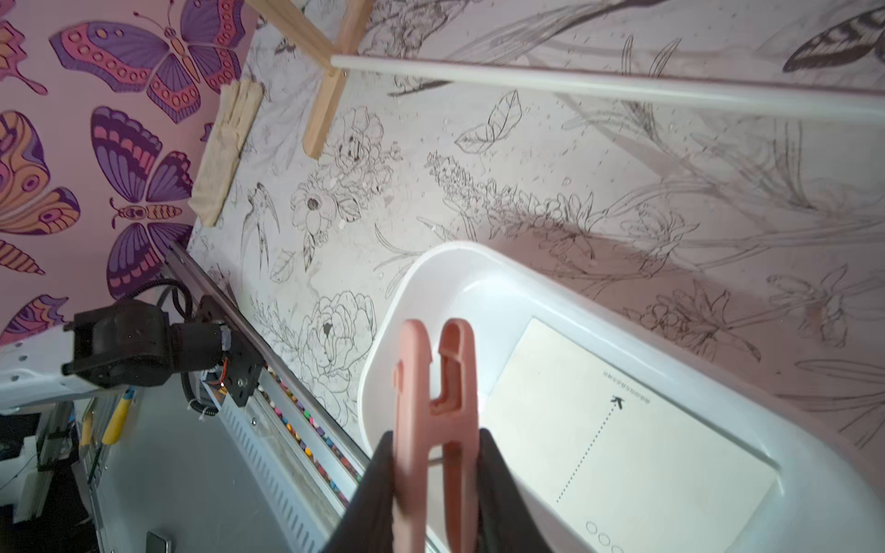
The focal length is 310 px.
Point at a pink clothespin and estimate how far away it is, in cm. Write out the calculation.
Location: (440, 421)
Edge pixels: (393, 435), (478, 436)
Size in the image = √((478 − 393)² + (436 − 435)²) = 85 px
Actual size ≈ 2.2 cm
Distance from the camera = focal length × actual size / size in the image = 310 × 2.2 / 85 = 8.0 cm
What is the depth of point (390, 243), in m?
0.325
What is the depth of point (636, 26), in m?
0.228
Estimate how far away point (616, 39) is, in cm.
23.4
